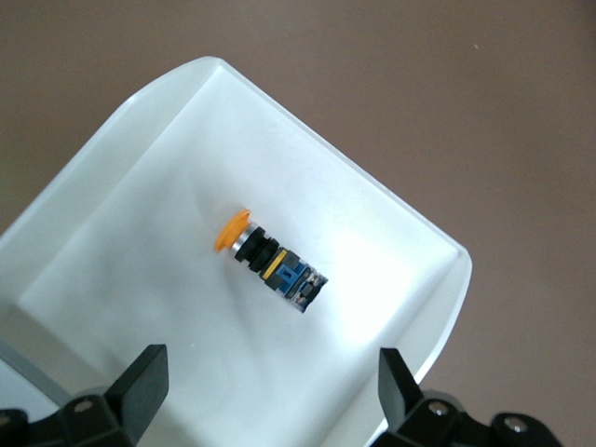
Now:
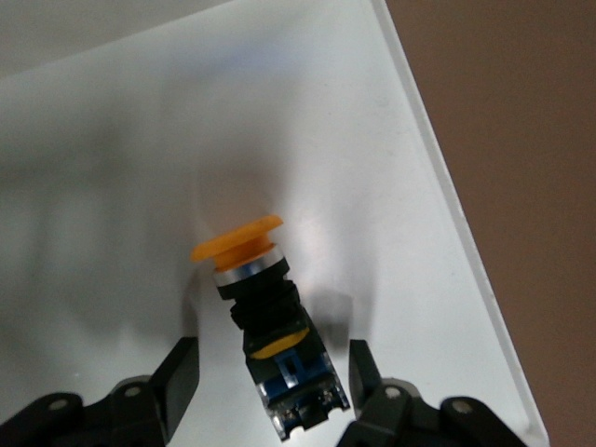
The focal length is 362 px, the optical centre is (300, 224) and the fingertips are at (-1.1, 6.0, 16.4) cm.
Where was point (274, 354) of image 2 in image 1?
[273, 270]
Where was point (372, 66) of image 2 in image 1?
[257, 110]
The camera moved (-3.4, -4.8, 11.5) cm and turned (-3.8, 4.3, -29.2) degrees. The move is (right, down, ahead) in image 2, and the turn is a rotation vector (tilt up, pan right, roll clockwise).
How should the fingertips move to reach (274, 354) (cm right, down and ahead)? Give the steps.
Match in image 1: (273, 270)
Lens distortion: small
Corrected for the turn = (273, 270) rotated by (3.8, -4.3, 29.2) degrees = (234, 221)
Disparity in y = 221 - 354 = -133 px
Pixels from centre = 221 - 224 = -3 px
Depth = (focal length * move down - pixels from centre * move ahead) / disparity = (362 * (-4.8) - (-3) * 11.5) / (-133) = (-1737.6 - (-34.5)) / (-133) = -1703.1 / (-133) = 12.8 cm
Right of the camera = (x - centre x) * depth / focal length = (274 - 300) * 12.8 / 362 = -0.9 cm
Down from the camera = (y - centre y) * depth / focal length = (354 - 224) * 12.8 / 362 = 4.6 cm
Offset = (right, down, depth) - fingertips = (-0.9, 4.6, 12.8) - (-1.1, 6.0, 16.4) = (0.2, -1.4, -3.6) cm
Between the fingers? maybe
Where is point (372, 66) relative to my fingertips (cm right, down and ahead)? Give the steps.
Match in image 1: (257, 110)
Lens distortion: small
Corrected for the turn = (257, 110) rotated by (3.8, -4.3, 29.2) degrees = (298, 70)
Disparity in x = 298 - 372 = -74 px
Pixels from centre = 298 - 300 = -2 px
Depth = (focal length * move right - pixels from centre * move ahead) / disparity = (362 * (-3.4) - (-2) * 11.5) / (-74) = (-1230.8 - (-23)) / (-74) = -1207.8 / (-74) = 16.3 cm
Right of the camera = (x - centre x) * depth / focal length = (372 - 300) * 16.3 / 362 = 3.2 cm
Down from the camera = (y - centre y) * depth / focal length = (66 - 224) * 16.3 / 362 = -7.1 cm
Offset = (right, down, depth) - fingertips = (3.2, -7.1, 16.3) - (-1.1, 6.0, 16.4) = (4.3, -13.1, -0.1) cm
Between the fingers? no
